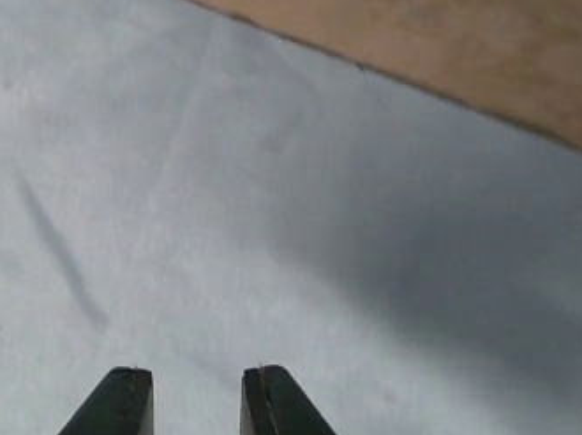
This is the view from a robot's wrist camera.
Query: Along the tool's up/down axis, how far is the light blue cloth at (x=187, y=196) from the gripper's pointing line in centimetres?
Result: Up 0.7 cm.
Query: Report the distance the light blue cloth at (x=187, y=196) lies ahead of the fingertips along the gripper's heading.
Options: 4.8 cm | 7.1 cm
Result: 4.8 cm
